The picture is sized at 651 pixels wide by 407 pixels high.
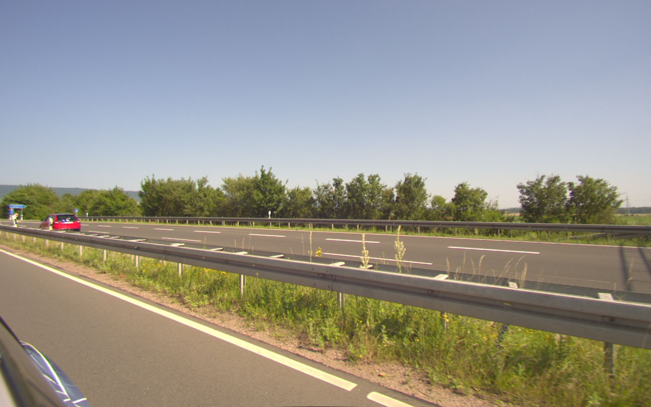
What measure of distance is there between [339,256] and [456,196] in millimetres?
14367

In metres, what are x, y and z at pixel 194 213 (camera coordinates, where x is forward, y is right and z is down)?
(39.49, -14.67, 1.22)

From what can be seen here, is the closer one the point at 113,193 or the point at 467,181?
the point at 467,181

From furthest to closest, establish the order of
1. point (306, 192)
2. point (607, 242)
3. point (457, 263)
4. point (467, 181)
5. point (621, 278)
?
1. point (306, 192)
2. point (467, 181)
3. point (607, 242)
4. point (457, 263)
5. point (621, 278)

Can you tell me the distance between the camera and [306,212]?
31095 mm

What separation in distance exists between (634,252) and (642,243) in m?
2.44

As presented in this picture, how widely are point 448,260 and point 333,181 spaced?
719 inches

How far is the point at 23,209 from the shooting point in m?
76.7

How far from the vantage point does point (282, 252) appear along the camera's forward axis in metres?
13.0

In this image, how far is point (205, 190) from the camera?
1591 inches

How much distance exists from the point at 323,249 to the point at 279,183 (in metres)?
21.5

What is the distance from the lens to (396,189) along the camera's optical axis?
25011 mm

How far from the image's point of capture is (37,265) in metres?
9.41

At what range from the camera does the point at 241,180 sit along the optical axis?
33.7 m

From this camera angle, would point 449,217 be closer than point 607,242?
No

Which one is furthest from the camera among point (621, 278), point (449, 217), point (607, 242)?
point (449, 217)

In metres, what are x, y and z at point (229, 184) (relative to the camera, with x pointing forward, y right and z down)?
(35.27, -9.47, -1.82)

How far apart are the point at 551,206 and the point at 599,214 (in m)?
2.57

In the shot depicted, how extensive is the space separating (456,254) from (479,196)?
43.0 ft

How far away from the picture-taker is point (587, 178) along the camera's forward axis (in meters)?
19.3

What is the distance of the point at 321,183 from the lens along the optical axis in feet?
92.2

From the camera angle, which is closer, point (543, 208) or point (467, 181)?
point (543, 208)

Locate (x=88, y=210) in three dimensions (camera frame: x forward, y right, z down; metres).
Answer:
(61.10, -41.94, 1.41)
